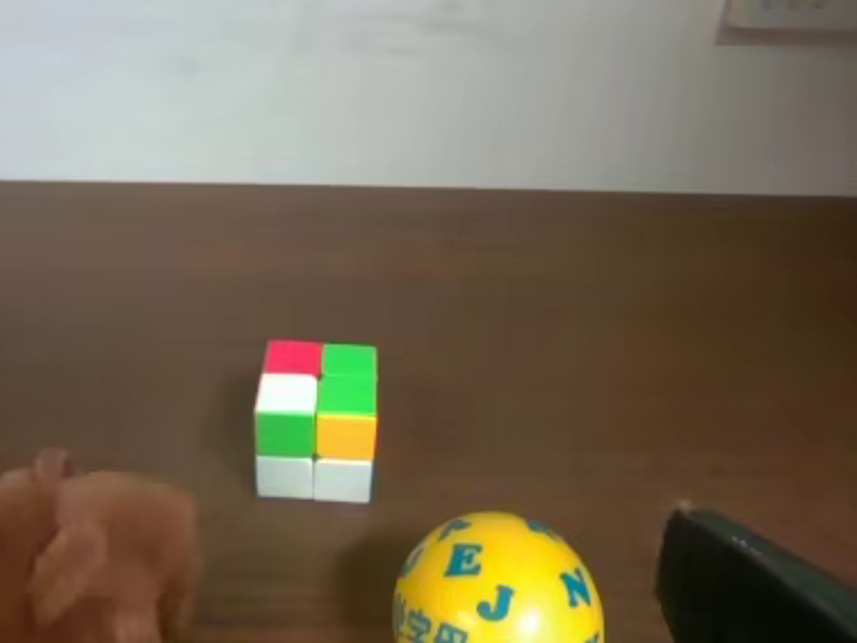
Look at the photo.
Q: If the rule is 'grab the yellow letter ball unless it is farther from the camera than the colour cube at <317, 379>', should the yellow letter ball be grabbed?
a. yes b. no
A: a. yes
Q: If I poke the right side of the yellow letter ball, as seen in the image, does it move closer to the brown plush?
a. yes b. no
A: a. yes
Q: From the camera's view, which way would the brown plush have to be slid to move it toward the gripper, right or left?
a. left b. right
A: b. right
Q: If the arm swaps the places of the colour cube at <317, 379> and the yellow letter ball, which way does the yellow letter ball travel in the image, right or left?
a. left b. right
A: a. left
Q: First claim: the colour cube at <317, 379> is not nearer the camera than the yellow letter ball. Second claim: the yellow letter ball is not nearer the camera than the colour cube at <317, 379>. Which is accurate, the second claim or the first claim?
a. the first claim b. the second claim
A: a. the first claim
